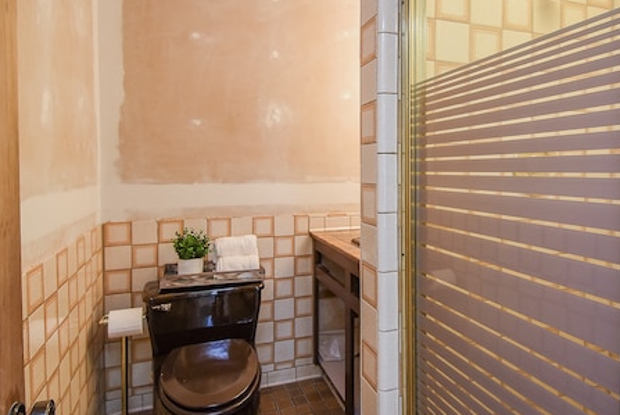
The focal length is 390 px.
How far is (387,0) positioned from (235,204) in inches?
59.9

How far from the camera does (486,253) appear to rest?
0.76 meters

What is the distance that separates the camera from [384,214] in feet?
3.29

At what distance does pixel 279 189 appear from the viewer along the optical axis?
2302 millimetres

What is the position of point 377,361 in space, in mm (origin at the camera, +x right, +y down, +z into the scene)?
(180, 397, 1038)

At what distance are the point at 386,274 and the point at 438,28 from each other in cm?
62

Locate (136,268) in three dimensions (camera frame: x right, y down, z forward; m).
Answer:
(-0.90, 0.31, 2.14)

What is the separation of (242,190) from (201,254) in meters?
0.42

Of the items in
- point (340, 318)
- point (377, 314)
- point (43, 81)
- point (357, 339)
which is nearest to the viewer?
point (377, 314)

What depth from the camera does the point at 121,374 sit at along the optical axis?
2.04 metres

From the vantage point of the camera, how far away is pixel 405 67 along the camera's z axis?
3.11ft

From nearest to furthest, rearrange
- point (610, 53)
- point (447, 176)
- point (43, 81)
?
1. point (610, 53)
2. point (447, 176)
3. point (43, 81)

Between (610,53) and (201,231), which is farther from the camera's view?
(201,231)

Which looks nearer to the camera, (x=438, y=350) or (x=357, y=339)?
(x=438, y=350)

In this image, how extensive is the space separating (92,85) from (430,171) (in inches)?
68.2

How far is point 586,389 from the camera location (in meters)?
0.59

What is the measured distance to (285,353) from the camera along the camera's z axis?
7.86 feet

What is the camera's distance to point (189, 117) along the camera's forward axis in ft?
7.00

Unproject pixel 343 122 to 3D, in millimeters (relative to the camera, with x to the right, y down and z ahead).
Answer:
(209, -522, 2359)

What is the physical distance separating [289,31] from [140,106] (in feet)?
3.00

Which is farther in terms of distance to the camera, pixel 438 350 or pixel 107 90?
pixel 107 90

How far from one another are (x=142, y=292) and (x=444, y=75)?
1.89m

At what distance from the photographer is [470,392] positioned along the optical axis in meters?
0.81
